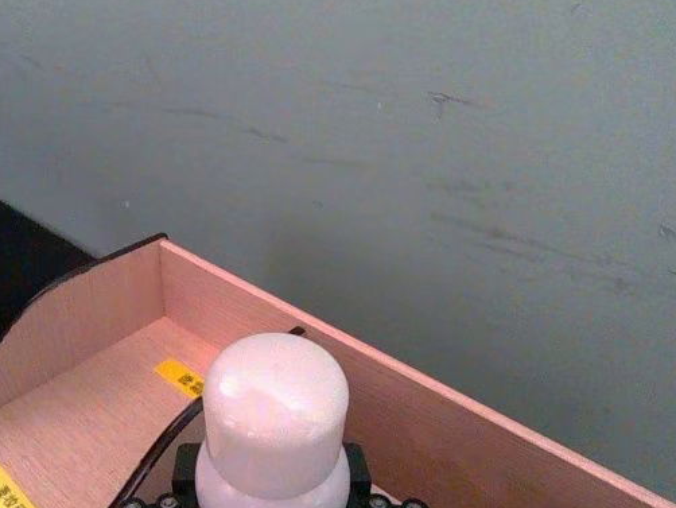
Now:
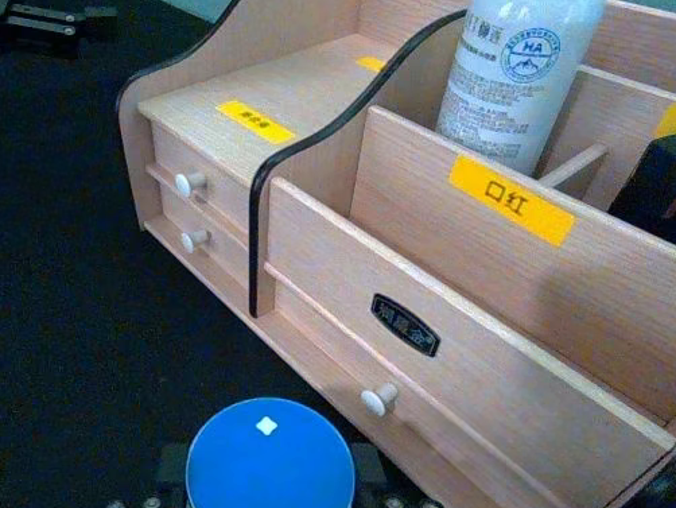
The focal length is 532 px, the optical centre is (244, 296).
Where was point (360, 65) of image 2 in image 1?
[157, 375]
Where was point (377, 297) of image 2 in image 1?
out of view
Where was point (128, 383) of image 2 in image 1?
out of view
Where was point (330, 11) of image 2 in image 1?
[127, 309]
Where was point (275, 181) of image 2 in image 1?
out of view
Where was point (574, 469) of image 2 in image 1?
out of view
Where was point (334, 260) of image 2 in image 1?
out of view
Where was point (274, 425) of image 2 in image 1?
out of view
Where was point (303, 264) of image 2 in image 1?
out of view
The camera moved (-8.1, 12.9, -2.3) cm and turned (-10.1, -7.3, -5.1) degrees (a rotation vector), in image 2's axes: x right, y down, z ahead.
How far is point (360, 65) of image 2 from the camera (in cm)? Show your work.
Match in image 1: (157, 375)
Lens distortion: small
Corrected for the turn = (157, 375) rotated by (10.1, 7.3, 5.1) degrees = (224, 275)
Parallax in y = 275 - 65 = 210 px
Pixels from centre = 275 - 296 = -21 px
Depth = (focal length * move down - pixels from centre * move ahead) / parallax = (532 * 12.9 - (-21) * (-2.3)) / 210 = (6862.8 - 48.3) / 210 = 6814.5 / 210 = 32.5 cm
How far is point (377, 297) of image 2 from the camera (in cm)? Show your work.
Match in image 1: out of view, so can't triangulate
Depth: about 19.7 cm
